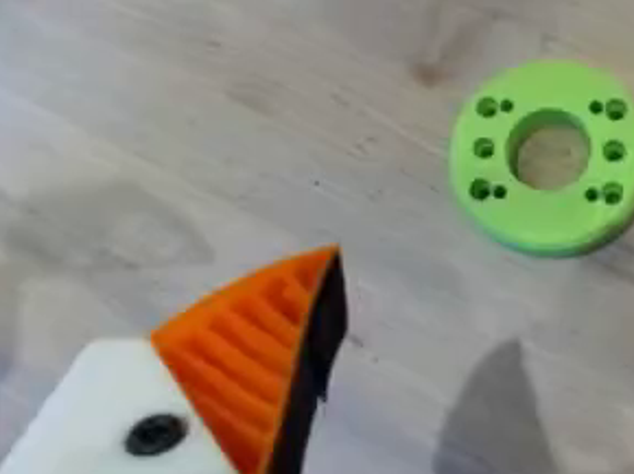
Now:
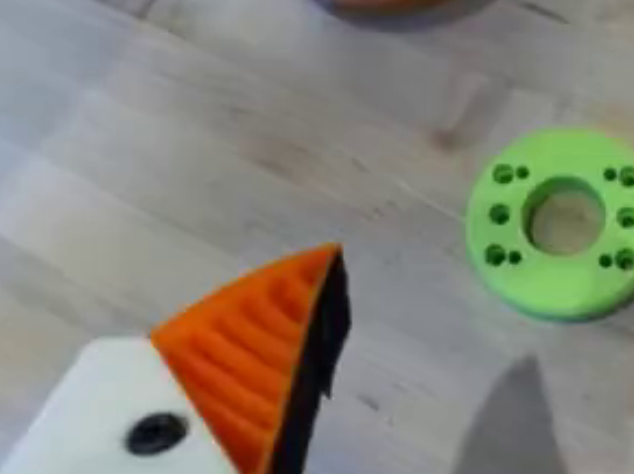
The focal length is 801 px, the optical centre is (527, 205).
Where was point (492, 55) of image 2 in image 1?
out of view
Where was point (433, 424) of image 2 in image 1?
[418, 359]
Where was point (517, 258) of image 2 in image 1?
[501, 193]
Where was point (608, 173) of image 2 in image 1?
[594, 106]
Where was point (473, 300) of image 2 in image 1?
[458, 235]
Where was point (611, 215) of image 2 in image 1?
[596, 148]
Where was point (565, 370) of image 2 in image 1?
[550, 304]
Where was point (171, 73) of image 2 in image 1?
[142, 5]
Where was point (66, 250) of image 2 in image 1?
[39, 188]
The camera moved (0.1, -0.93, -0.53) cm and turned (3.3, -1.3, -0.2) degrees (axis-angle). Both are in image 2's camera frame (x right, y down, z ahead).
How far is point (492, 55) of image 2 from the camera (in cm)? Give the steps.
In image 1: out of view, so can't triangulate
Estimated depth ~ 41.0 cm
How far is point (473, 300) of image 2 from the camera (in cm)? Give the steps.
In image 1: (458, 235)
Lens distortion: small
With the camera's turn undone = (458, 235) rotated by (-3.3, 1.3, 0.2) degrees = (476, 281)
Shift in y = 281 - 300 = -19 px
Pixels from centre = 281 - 205 = 76 px
Depth = (focal length * move down - pixels from centre * move ahead) / shift = (801 * (-0.93) - 76 * (-0.53)) / (-19) = (-744.93 - (-40.28)) / (-19) = -704.65 / (-19) = 37.1 cm
